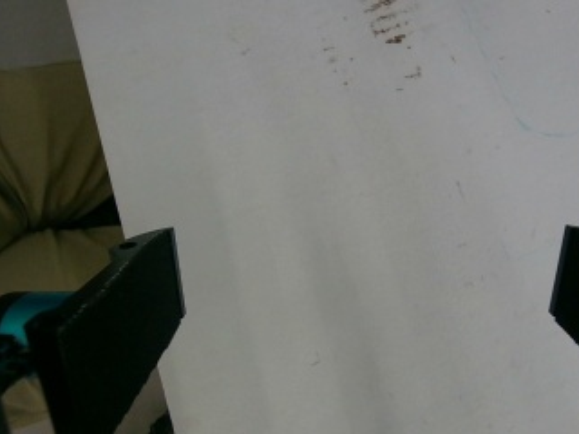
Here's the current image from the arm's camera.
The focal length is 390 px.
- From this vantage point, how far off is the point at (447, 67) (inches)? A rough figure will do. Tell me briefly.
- In this image, the depth of the point at (447, 67) is roughly 12 in.
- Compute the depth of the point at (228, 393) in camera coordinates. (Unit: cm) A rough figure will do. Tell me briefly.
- The range from the camera to the point at (228, 393) is 26 cm.
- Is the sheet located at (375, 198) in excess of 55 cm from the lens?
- No
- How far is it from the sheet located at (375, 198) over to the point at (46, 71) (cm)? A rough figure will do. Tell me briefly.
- Between the sheet located at (375, 198) and the point at (46, 71), the distance is 42 cm.
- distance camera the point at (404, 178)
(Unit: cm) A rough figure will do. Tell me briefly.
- Seen from the camera, the point at (404, 178) lies at a depth of 28 cm.
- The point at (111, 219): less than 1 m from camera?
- Yes
